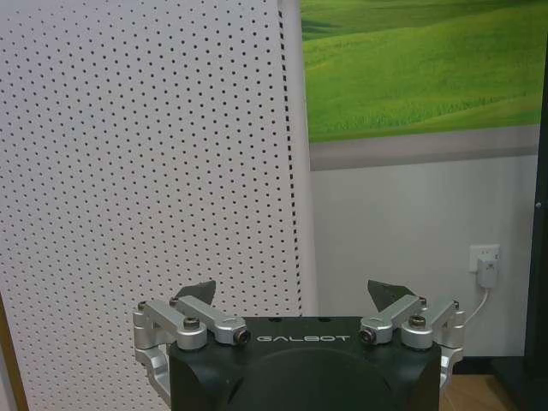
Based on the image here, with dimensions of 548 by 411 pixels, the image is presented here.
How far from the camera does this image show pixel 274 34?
0.454m

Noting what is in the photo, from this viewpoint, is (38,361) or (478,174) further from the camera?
(478,174)

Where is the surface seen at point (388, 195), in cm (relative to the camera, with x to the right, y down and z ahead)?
(33.6, -4.5, 100.3)

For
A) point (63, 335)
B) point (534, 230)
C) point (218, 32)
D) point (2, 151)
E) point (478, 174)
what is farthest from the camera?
point (478, 174)

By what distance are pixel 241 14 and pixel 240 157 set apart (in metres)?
0.192

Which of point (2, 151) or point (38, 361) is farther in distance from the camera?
point (38, 361)

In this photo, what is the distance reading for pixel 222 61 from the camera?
46.6 cm

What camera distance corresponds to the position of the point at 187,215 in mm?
516

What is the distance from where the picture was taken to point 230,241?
51.9cm

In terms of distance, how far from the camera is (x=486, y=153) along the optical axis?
0.948 meters

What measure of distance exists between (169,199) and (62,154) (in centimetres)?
18.2

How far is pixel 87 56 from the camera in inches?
18.93

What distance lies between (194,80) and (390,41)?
678mm

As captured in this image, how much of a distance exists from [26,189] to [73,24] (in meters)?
0.263

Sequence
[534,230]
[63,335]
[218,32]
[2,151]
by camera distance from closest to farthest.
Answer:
[218,32]
[2,151]
[63,335]
[534,230]

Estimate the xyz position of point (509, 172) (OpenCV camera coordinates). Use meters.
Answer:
(0.668, -0.110, 0.952)

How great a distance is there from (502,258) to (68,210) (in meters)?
1.124

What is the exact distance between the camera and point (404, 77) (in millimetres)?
932

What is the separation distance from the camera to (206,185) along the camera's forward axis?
0.504 meters

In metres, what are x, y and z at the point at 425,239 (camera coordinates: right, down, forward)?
(0.456, 0.086, 1.017)

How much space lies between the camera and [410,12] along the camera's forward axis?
35.34 inches

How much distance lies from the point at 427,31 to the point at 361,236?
1.969ft
